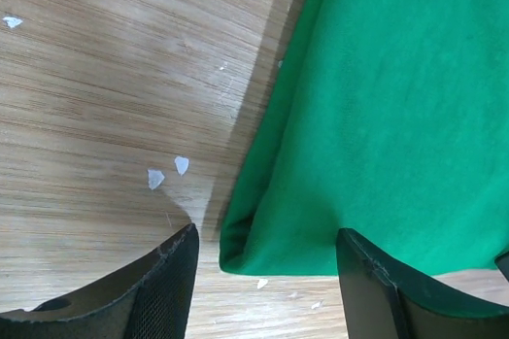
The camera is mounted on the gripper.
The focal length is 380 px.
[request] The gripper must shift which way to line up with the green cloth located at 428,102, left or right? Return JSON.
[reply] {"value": "right"}
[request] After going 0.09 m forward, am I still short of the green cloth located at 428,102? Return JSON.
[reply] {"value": false}
